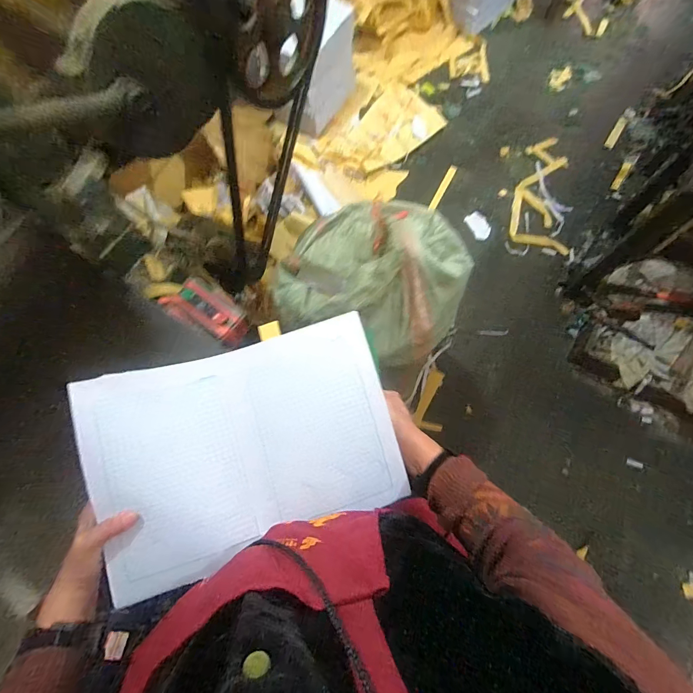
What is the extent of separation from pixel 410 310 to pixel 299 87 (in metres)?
0.713

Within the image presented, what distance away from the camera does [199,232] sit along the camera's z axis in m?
1.367

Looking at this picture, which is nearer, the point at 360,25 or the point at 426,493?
the point at 426,493

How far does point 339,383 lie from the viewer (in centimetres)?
49.8

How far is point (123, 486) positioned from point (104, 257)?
66.4cm

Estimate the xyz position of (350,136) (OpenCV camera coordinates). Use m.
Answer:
(0.021, -1.019, 1.802)

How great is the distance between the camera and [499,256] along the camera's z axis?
1.636 metres

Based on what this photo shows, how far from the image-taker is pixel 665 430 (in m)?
1.380

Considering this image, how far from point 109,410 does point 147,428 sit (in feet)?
0.157

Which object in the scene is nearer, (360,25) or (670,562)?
(670,562)

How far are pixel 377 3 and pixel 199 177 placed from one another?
1.337 m

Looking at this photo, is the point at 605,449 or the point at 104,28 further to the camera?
the point at 605,449

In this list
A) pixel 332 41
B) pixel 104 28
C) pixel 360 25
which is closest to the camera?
pixel 104 28

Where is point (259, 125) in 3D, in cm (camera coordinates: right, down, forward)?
(-40.1, -101.5, 170.4)

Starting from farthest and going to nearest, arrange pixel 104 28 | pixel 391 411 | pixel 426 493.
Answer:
pixel 104 28
pixel 391 411
pixel 426 493

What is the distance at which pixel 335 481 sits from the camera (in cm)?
47.5

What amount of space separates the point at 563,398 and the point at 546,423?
0.119 m

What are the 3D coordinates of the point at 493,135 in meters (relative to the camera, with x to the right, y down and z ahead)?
(0.743, -1.070, 1.877)

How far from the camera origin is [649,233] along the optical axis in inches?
49.04

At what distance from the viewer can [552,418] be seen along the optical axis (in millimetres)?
1456

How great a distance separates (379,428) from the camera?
0.480 m

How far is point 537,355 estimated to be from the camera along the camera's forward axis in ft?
5.048

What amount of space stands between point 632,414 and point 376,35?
216.5cm
